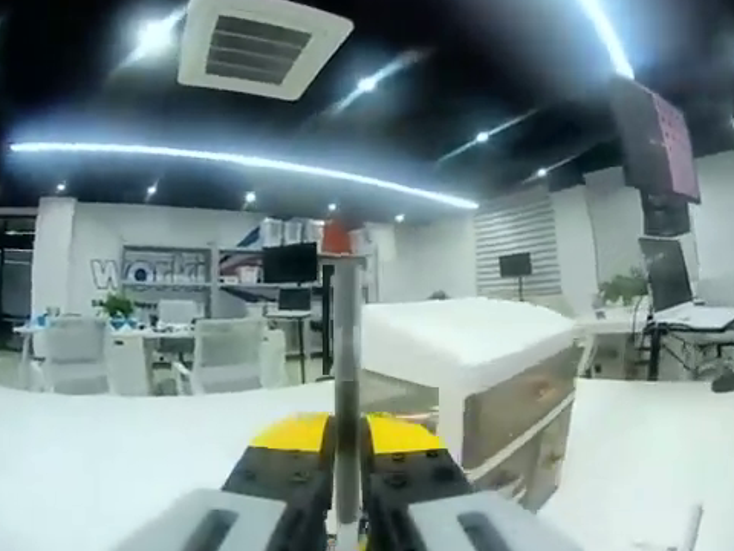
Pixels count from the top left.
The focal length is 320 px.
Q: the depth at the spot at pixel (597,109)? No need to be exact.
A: 2.4 metres.
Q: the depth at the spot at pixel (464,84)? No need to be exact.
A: 2.4 metres.
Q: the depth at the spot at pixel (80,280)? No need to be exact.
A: 3.3 metres.
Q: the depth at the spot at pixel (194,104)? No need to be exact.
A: 2.3 metres.
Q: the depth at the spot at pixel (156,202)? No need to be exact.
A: 4.2 metres.
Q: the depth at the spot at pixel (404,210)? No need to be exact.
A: 5.7 metres.
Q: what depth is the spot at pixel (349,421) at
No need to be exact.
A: 0.1 metres.
